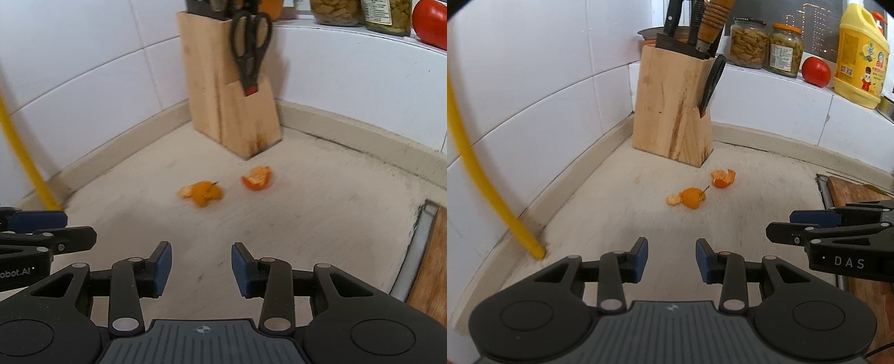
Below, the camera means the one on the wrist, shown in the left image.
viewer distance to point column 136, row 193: 353 millimetres.
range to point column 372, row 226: 241 millimetres.
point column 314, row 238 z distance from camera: 246 millimetres.
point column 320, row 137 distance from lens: 385 millimetres.
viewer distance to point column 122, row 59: 374 millimetres.
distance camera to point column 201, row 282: 230 millimetres.
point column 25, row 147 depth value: 309 millimetres.
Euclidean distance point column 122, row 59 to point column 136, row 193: 228 millimetres.
